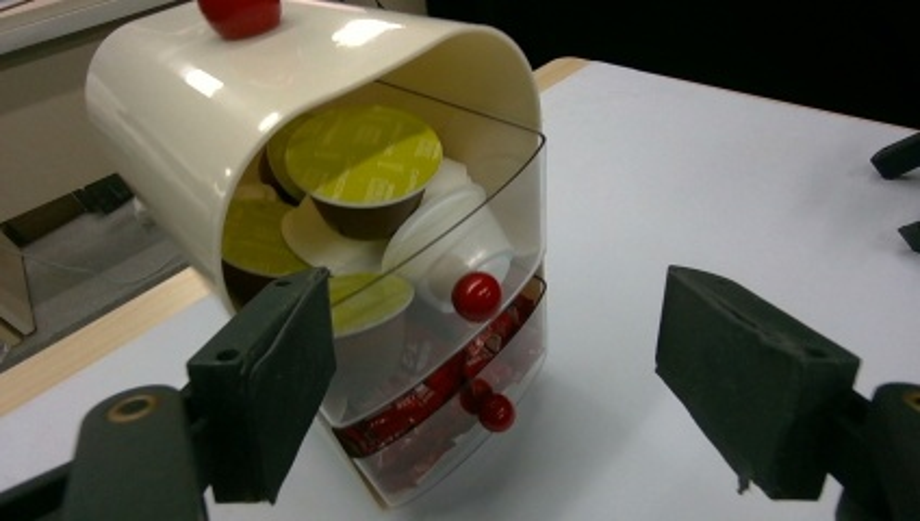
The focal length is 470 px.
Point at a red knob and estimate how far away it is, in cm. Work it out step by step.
Position in the image: (474, 296)
Edge pixels: (459, 314), (494, 278)
Size in pixels = sqrt((494 - 459)**2 + (314 - 278)**2) = 50 px
Real size ~ 1.7 cm
Distance = focal length * real size / size in pixels = 470 * 1.7 / 50 = 16.0 cm
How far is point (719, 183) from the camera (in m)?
0.397
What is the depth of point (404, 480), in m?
0.222
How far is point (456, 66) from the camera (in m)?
0.178
